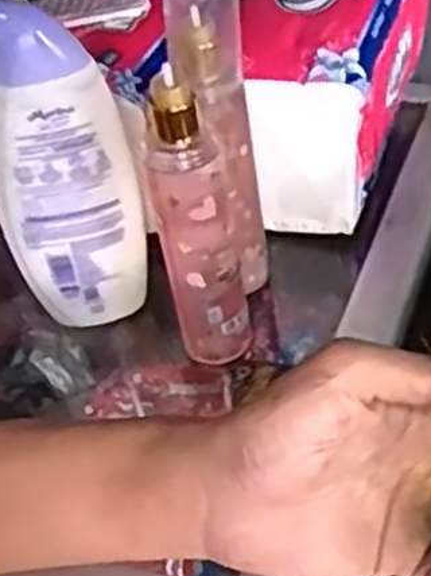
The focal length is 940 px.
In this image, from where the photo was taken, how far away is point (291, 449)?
0.343 metres

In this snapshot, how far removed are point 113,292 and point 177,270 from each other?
5.7 centimetres

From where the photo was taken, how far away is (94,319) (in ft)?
1.684

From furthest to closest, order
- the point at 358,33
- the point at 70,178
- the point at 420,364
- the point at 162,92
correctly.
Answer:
the point at 358,33 > the point at 70,178 > the point at 162,92 > the point at 420,364

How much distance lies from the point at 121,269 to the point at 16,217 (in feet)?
0.192

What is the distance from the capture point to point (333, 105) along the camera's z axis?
1.605 ft

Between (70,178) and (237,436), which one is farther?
(70,178)

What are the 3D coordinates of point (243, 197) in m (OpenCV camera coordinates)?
(0.014, -0.045, 0.478)

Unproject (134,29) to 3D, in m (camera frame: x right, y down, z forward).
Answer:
(-0.045, -0.146, 0.545)

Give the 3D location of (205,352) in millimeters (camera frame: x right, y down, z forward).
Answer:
(-5, 34, 488)

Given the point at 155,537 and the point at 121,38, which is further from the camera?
the point at 121,38

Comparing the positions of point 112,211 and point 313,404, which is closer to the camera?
point 313,404

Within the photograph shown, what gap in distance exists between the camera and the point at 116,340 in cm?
81.4

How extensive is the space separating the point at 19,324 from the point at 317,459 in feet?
1.727

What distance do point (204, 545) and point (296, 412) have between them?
0.226ft

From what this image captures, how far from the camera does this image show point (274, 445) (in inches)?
13.52

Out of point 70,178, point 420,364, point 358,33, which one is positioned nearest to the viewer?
point 420,364

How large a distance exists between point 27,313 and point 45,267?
1.105 ft

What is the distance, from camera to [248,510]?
1.154 feet

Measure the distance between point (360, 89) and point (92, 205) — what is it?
5.90 inches

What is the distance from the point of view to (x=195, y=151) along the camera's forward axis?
404 millimetres

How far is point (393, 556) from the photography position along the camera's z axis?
1.223ft

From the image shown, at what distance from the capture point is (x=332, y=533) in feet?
1.187
